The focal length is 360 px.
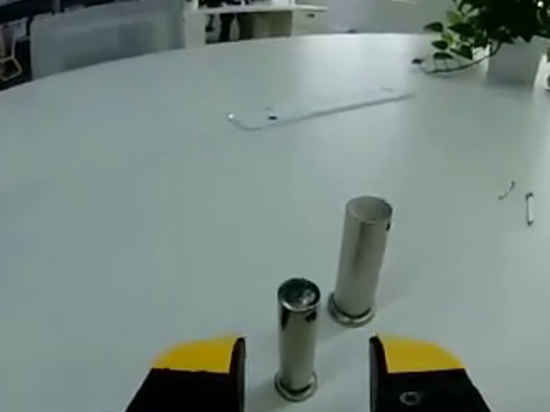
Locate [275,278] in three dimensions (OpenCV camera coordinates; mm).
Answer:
(0, 40, 196)

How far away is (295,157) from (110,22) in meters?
0.757

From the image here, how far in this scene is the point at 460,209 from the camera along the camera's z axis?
0.248 metres

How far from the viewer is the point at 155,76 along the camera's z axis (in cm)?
59.1

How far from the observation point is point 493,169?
0.303 meters

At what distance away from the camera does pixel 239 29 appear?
356.0cm

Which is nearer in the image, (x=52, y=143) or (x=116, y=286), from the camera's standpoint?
(x=116, y=286)

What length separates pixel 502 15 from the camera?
22.42 inches

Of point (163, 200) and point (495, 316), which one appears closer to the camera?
point (495, 316)

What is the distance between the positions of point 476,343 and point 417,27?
3055 millimetres

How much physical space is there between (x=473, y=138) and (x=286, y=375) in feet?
1.176

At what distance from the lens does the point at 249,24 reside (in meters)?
3.363

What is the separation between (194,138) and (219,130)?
33 millimetres

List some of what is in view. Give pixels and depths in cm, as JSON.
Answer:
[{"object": "taller pin", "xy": [360, 259], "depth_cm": 14.7}, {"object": "short pin", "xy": [296, 337], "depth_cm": 11.1}]

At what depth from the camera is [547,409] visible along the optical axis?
4.32 inches

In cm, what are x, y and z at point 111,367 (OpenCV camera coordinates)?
(-7.8, 7.7, 14.4)

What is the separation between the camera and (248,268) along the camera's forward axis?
20.3cm

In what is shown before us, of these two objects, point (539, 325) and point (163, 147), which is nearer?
point (539, 325)
